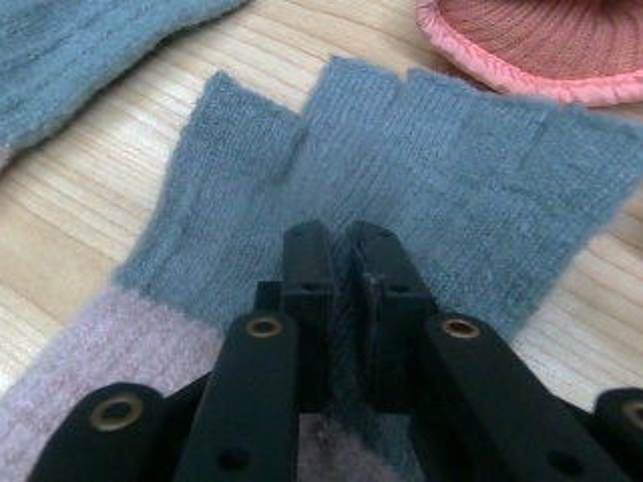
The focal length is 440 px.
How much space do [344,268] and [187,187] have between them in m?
0.04

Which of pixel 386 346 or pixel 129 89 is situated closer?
pixel 386 346

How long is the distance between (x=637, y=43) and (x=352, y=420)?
0.13m

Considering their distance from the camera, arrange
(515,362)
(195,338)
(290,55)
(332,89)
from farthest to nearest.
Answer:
(290,55)
(332,89)
(195,338)
(515,362)

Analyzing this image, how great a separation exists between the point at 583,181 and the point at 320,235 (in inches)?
2.29

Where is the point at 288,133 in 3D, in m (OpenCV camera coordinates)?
(-0.009, -0.027, 0.110)

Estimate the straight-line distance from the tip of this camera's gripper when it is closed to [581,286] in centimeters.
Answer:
7.1

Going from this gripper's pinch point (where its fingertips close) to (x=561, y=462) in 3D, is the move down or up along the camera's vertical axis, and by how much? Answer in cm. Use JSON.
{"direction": "down", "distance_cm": 1.7}

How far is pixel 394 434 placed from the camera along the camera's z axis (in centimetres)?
8.3

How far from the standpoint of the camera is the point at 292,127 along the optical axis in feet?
0.37

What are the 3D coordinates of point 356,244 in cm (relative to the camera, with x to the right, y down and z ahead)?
(0.7, 0.1, 9.4)

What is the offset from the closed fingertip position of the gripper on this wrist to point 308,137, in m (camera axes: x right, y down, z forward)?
(-0.005, -0.033, 0.000)

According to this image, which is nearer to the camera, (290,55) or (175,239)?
(175,239)

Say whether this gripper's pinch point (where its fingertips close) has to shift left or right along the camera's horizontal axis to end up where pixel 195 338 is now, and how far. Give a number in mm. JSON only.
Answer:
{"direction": "left", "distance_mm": 27}

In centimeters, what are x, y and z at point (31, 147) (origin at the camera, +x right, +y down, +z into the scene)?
(-8.8, -2.8, 12.5)

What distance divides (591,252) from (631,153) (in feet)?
0.13

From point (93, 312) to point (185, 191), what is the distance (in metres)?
0.04

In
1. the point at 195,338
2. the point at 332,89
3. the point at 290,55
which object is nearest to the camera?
the point at 195,338

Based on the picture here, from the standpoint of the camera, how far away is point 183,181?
0.331 ft

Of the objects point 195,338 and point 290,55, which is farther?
point 290,55

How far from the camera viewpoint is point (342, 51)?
0.499ft

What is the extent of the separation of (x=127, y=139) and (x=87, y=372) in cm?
7.3

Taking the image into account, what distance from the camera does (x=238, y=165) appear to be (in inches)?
3.99

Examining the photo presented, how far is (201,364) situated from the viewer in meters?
0.09

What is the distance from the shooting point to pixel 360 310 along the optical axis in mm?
84

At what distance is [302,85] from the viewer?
144 millimetres

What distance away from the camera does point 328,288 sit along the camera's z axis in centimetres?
7.5
